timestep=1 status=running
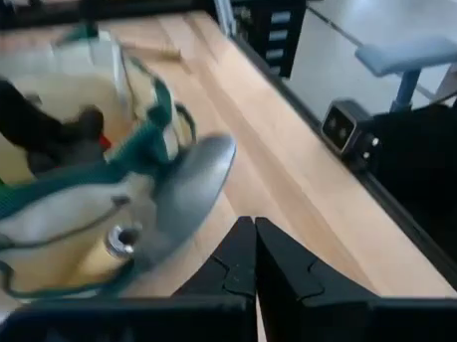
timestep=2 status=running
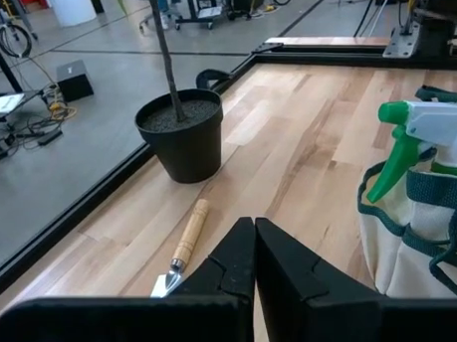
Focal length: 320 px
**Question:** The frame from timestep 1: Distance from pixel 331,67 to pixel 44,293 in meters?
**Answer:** Roughly 2.363 metres in a straight line.

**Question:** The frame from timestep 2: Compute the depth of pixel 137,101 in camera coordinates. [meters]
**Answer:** About 2.894 metres.

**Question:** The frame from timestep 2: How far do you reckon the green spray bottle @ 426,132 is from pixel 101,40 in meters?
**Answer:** Somewhere around 5.044 metres.

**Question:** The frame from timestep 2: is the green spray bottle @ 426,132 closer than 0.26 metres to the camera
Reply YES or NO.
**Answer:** YES

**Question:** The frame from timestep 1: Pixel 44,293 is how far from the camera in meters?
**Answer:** Roughly 0.152 metres.

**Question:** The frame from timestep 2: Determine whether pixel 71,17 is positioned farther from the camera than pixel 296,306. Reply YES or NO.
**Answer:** YES

